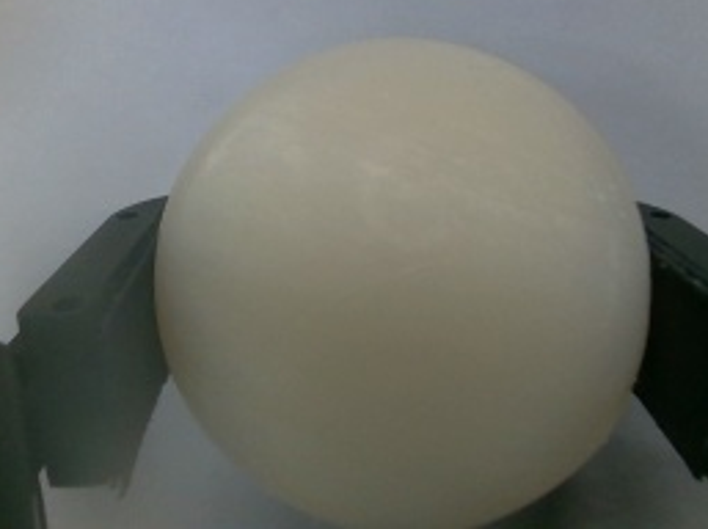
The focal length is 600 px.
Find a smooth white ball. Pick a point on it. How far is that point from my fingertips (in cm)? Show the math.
Where the fingertips would meet: pixel (379, 232), depth ≈ 11.2 cm
Smooth white ball: pixel (403, 268), depth ≈ 6.7 cm
Ahead = object depth - fingertip depth = 6.7 - 11.2 = -4.5 cm
Right of the fingertips ≈ -0.1 cm
Down from the fingertips ≈ 0.1 cm
Total distance = √(ahead² + right² + down²) = √((-4.5)² + (-0.1)² + 0.1²) = 4.5 cm
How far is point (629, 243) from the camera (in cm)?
7.3
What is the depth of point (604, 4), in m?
0.123
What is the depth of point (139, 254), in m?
0.082
